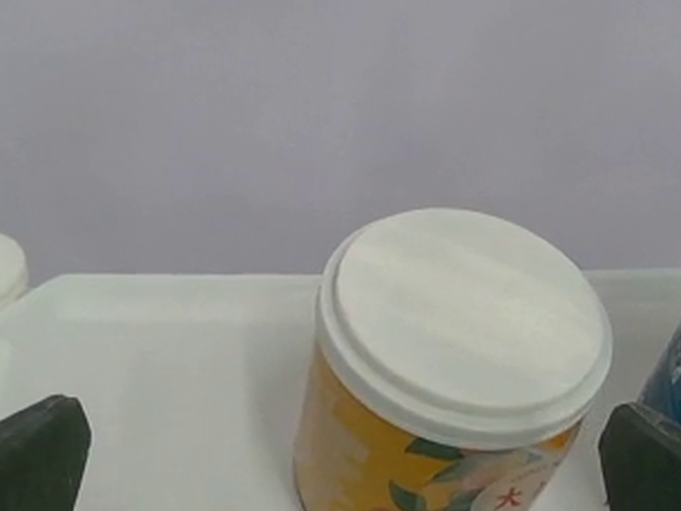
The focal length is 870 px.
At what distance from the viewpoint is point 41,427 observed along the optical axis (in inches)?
5.19

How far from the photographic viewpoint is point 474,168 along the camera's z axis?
445 millimetres

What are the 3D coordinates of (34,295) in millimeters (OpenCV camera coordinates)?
(-95, 13, 271)

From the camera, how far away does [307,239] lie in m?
0.461

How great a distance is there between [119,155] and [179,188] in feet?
0.109

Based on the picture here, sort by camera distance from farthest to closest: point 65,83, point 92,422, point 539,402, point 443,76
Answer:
point 443,76 → point 65,83 → point 92,422 → point 539,402

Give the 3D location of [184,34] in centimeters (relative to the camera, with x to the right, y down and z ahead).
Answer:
(-6.7, -9.4, 37.9)

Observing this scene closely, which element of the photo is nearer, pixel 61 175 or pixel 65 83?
pixel 65 83

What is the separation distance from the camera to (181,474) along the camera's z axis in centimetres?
23.0

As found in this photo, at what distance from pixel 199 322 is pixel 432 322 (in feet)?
0.349

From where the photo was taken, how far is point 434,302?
19.1 cm

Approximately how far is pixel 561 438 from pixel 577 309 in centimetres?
3.0

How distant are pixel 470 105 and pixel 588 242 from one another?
4.80 inches

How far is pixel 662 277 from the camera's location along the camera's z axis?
302 millimetres

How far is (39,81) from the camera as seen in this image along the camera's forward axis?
1.257ft

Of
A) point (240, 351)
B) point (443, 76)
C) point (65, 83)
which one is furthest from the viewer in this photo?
point (443, 76)

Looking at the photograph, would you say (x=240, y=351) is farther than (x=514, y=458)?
Yes

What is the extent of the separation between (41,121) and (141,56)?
0.056m

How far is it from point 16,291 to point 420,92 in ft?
0.712

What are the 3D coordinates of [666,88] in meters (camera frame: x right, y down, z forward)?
(0.161, -0.082, 0.431)

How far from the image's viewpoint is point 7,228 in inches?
16.92

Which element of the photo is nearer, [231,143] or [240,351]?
[240,351]

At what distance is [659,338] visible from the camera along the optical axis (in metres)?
0.282
